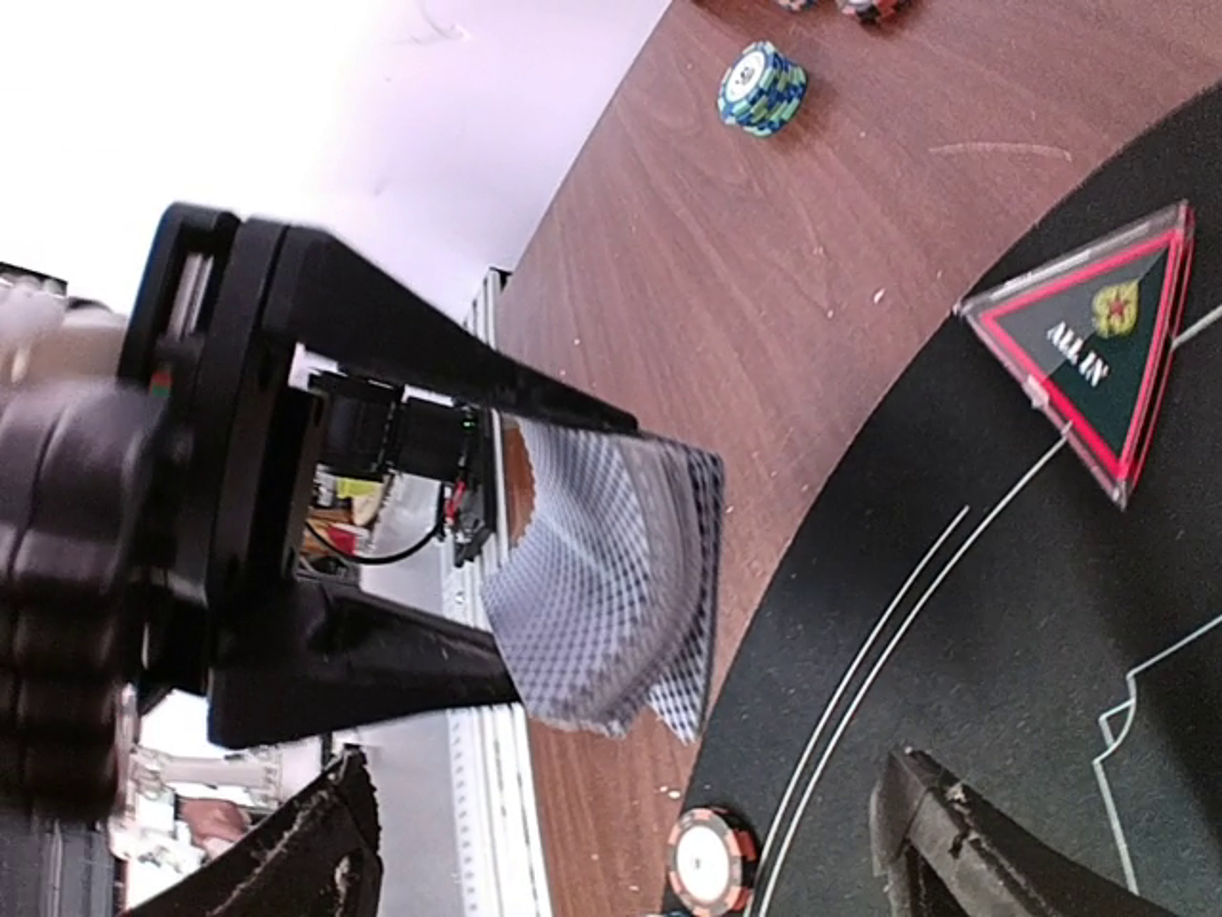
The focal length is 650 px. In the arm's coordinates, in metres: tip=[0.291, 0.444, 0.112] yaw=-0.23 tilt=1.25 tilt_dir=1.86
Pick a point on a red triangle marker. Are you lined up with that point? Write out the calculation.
Red triangle marker: at (1079, 329)
Spot straight below the gripper: (941, 774)
Error right in the image ≈ 0.071 m
Error up in the image ≈ 0.087 m
Image right, in the arm's axes = (cos(yaw), sin(yaw)) = (cos(-0.23), sin(-0.23)) = (0.974, -0.228)
Image up, in the arm's axes = (-sin(yaw), cos(yaw)) = (0.228, 0.974)
Move = error right × image right + error up × image up = 0.071 × (0.974, -0.228) + 0.087 × (0.228, 0.974) = (0.089, 0.069) m
Goal = tip + move = (0.291, 0.444) + (0.089, 0.069) = (0.380, 0.513) m
Distance to move = √(0.089² + 0.069²) = 0.113 m
Lined up (within 0.02 m)? 0.113 ≥ 0.02, so no
